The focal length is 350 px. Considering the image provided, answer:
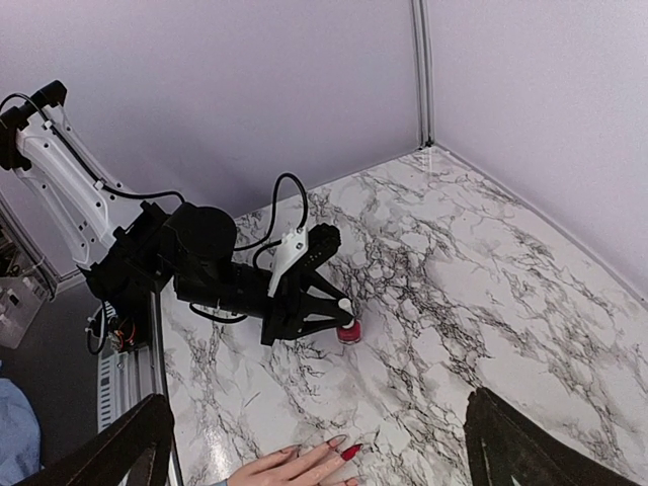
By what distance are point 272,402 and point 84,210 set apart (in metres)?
0.327

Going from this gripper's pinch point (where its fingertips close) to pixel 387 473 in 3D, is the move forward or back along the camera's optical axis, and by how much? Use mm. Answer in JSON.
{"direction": "forward", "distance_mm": 229}

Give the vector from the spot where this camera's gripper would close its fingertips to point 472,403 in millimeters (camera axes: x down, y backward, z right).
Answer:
(-2, 2, 47)

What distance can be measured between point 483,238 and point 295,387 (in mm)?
396

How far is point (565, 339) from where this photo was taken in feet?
1.263

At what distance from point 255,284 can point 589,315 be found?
0.475 meters

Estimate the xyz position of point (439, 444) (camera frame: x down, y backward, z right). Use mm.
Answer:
(232, -334, 142)

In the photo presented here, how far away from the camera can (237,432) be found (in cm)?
38.9

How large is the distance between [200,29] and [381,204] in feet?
1.613

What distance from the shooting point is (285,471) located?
32.1 cm

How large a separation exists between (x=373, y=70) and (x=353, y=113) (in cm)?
11.4

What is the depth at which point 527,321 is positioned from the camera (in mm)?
424

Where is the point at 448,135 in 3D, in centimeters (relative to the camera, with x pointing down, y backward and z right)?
(-26.2, -80.5, 33.1)

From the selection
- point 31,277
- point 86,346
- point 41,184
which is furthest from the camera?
point 31,277

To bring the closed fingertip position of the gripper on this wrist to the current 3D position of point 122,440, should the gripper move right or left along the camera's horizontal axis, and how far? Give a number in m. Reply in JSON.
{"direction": "left", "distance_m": 0.048}

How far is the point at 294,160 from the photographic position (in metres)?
0.782

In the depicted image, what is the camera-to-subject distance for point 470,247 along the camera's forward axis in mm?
551

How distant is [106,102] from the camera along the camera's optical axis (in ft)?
1.808

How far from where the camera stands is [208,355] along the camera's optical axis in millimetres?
486

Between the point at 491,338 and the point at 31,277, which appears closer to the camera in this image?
the point at 491,338

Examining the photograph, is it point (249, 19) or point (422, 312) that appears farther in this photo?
point (249, 19)

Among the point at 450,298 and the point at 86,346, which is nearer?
the point at 450,298

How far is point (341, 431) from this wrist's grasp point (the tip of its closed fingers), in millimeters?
329

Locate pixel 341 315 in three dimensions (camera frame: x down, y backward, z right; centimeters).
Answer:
(8.8, -40.3, 3.1)

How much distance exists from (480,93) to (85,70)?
2.591ft

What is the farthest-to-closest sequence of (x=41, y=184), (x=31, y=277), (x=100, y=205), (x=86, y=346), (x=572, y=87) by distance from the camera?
(x=31, y=277), (x=86, y=346), (x=572, y=87), (x=41, y=184), (x=100, y=205)

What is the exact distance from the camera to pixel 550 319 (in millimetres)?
414
